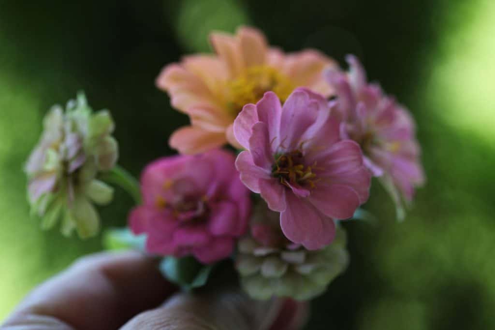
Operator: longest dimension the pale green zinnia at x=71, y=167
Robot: Approximately 4.6 cm
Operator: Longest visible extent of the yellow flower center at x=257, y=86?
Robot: Approximately 2.2 cm
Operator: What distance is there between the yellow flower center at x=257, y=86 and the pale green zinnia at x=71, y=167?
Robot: Approximately 7.1 cm
